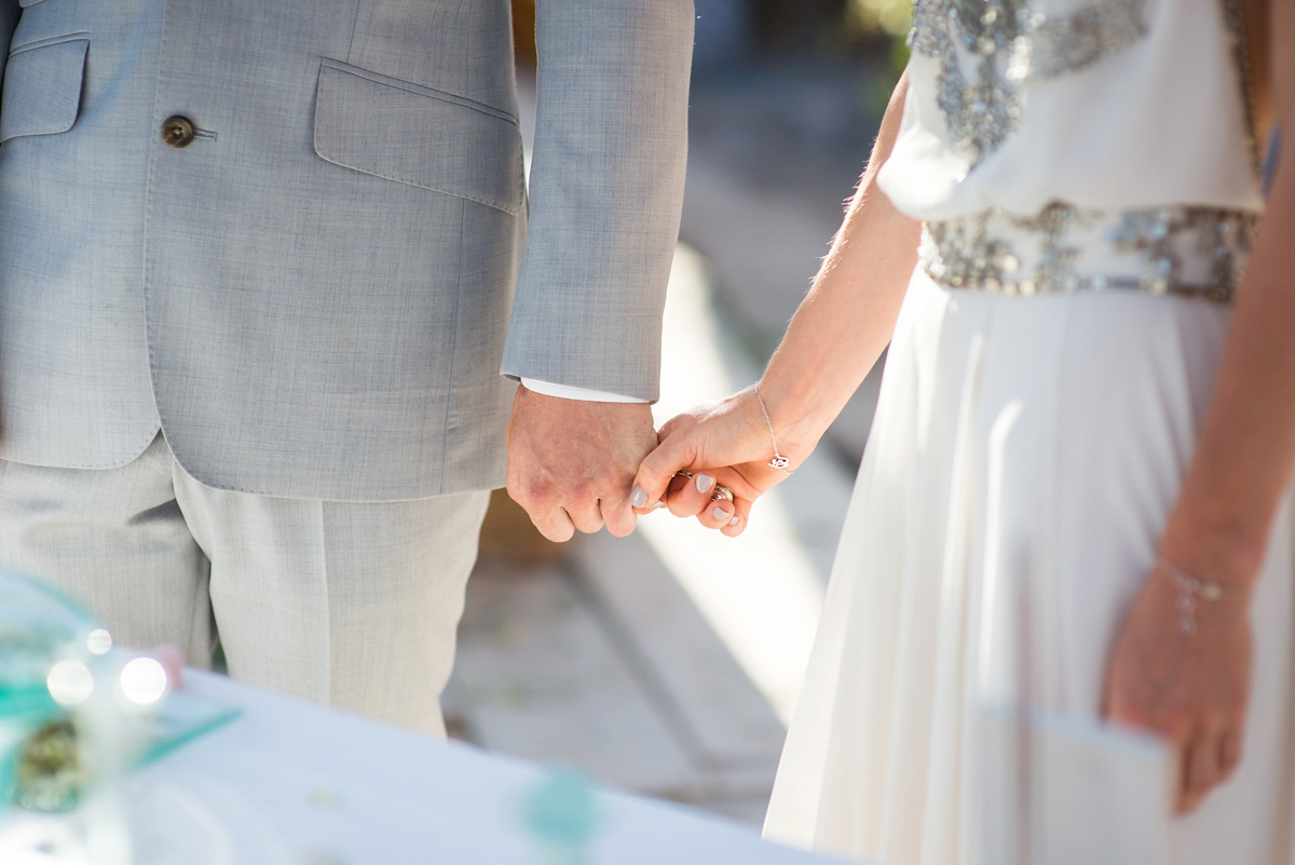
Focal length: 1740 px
Q: Looking at this photo, what's the depth of the white shirt cuff? A rough figure will do.
A: About 1.3 meters.
Q: What's the distance from my viewpoint to the silver chain bracelet near (x=772, y=437)? A rough figure will do.
A: About 1.3 meters.
